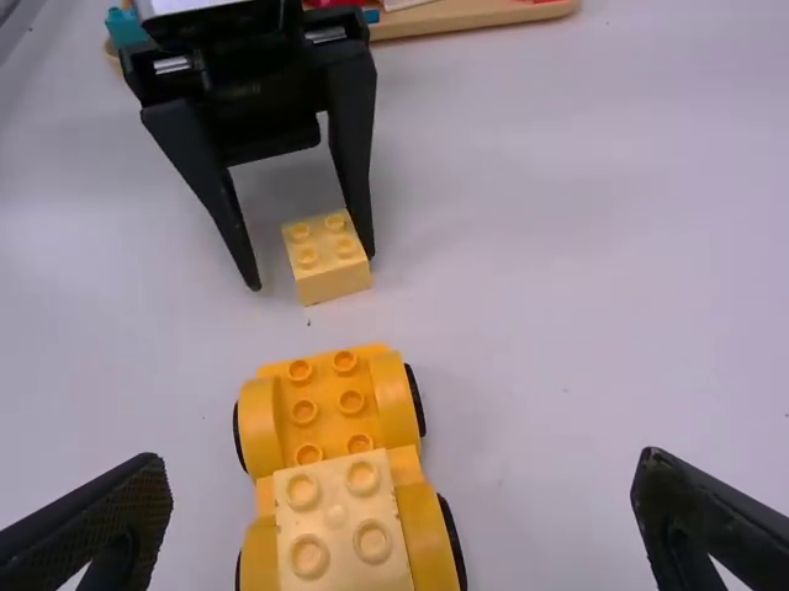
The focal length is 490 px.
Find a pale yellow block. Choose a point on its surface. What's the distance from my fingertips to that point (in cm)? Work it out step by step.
Where the fingertips would meet: pixel (399, 478), depth ≈ 9.5 cm
Pale yellow block: pixel (340, 541), depth ≈ 12.0 cm
Ahead = object depth - fingertip depth = 12.0 - 9.5 = 2.5 cm
Right of the fingertips ≈ -1.5 cm
Down from the fingertips ≈ 2.5 cm
Straight-line distance = √(ahead² + right² + down²) = √(2.5² + (-1.5)² + 2.5²) = 3.8 cm
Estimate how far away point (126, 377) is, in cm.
19.9
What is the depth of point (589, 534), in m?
0.153
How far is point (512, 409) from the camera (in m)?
0.181
